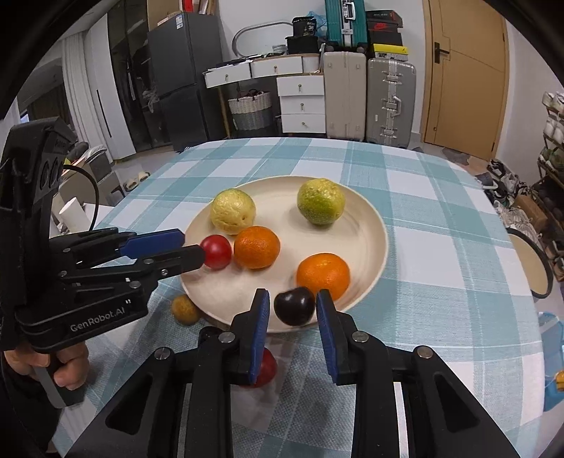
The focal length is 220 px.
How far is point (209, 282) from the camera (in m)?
0.188
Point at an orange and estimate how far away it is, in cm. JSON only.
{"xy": [323, 274], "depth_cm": 15.1}
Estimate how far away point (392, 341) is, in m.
0.140
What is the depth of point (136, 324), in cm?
16.0
